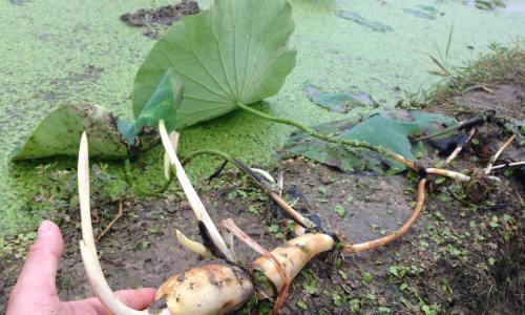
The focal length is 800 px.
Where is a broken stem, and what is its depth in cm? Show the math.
Position in the image: (332, 138)
Edges: (237, 106), (416, 167)
Size in the image = √((416 − 237)² + (167 − 106)²) = 189 px
True size ≈ 29.1 cm
Distance from the camera = focal length × true size ÷ size in the image = 800 × 29.1 ÷ 189 = 123.2 cm
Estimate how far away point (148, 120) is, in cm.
113.3
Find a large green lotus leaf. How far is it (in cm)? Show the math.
Position in the image: (371, 133)
Edges: (285, 152), (455, 123)
Size in the image = √((455 − 285)² + (152 − 123)²) = 172 px
True size ≈ 28.3 cm
Distance from the camera = focal length × true size ÷ size in the image = 800 × 28.3 ÷ 172 = 131.6 cm
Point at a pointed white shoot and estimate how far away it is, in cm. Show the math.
Position in the image: (192, 193)
Edges: (159, 121), (232, 260)
Size in the image = √((232 − 159)² + (260 − 121)²) = 157 px
True size ≈ 18.8 cm
Distance from the camera = focal length × true size ÷ size in the image = 800 × 18.8 ÷ 157 = 95.8 cm
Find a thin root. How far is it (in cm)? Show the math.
Position in the image: (394, 235)
Edges: (347, 253), (424, 198)
Size in the image = √((424 − 347)² + (253 − 198)²) = 95 px
True size ≈ 12.6 cm
Distance from the camera = focal length × true size ÷ size in the image = 800 × 12.6 ÷ 95 = 106.1 cm
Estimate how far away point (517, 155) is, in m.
1.364
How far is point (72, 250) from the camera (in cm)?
104.3
